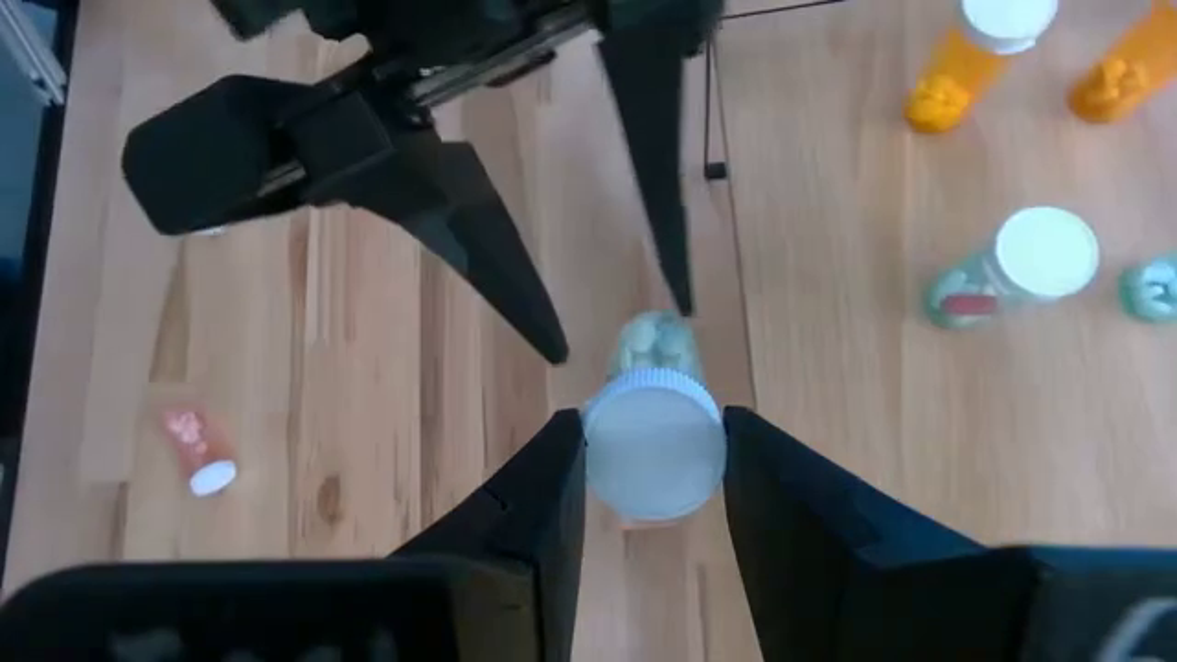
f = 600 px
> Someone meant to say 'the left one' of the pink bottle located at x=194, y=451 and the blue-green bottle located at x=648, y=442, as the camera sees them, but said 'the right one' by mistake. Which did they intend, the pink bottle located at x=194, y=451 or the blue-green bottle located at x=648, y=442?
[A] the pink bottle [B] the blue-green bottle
[A]
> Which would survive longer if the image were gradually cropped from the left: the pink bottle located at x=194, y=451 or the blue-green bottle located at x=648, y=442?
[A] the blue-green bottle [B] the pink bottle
[A]
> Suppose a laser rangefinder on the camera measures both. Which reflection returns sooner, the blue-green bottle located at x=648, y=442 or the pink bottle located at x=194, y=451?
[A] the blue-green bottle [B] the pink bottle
[A]
